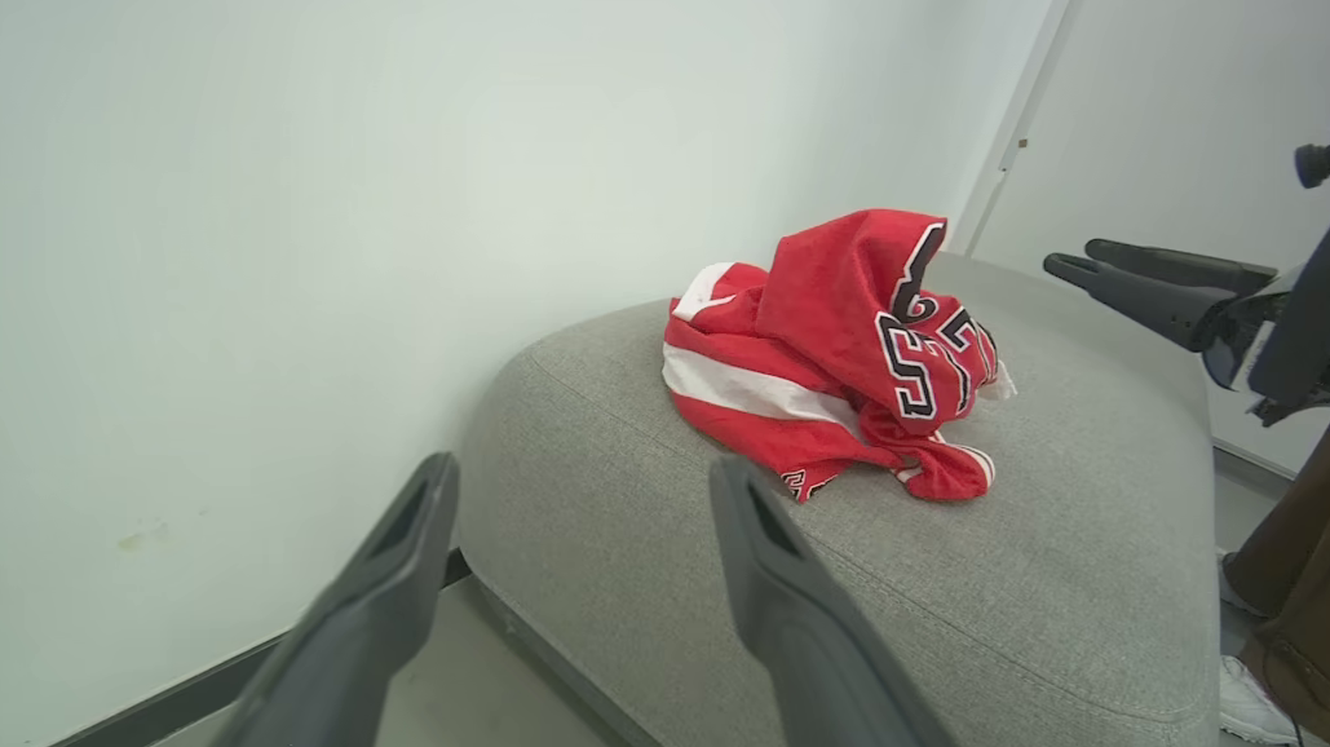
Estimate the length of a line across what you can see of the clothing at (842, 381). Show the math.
Real span ≈ 18.6 cm
Edge pixels: (705, 433), (983, 328)
Span in pixels = √((983 − 705)² + (433 − 328)²) = 297 px
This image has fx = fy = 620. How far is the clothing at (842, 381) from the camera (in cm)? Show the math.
Distance from the camera = focal length × real span / span in pixels = 620 × 18.6 / 297 = 38.8 cm
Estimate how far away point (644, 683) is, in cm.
47.0
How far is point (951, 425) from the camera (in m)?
0.474
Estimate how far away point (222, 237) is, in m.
0.376
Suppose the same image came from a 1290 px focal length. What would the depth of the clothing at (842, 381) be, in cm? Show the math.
Distance from the camera = focal length × real span / span in pixels = 1290 × 18.6 / 297 = 80.8 cm
